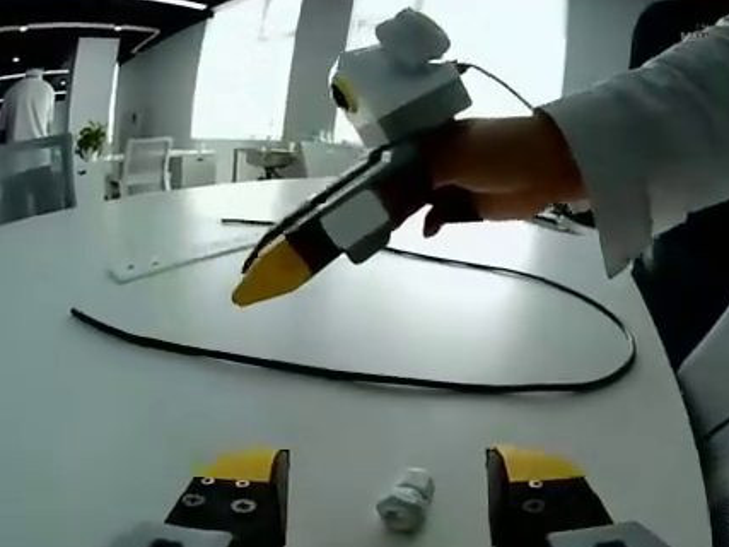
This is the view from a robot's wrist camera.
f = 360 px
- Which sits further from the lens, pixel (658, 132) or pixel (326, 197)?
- pixel (326, 197)
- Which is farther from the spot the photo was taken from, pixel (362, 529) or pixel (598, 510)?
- pixel (362, 529)
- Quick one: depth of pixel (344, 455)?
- roughly 18.6 cm
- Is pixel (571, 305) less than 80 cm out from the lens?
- yes
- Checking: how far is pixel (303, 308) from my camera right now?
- roughly 35.2 cm
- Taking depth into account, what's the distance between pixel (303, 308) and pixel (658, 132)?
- roughly 33.1 cm
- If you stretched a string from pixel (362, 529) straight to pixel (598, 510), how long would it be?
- roughly 11.8 cm
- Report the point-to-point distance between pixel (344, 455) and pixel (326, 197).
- roughly 16.8 cm
